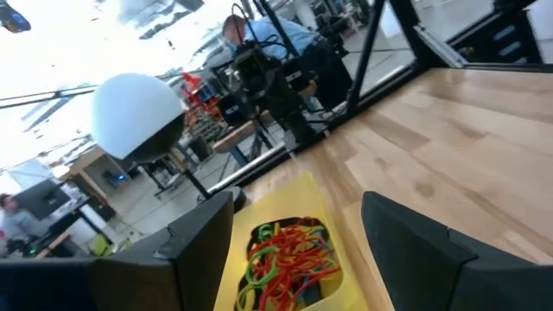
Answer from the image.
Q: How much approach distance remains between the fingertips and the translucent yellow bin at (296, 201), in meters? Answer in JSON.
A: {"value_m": 0.310}
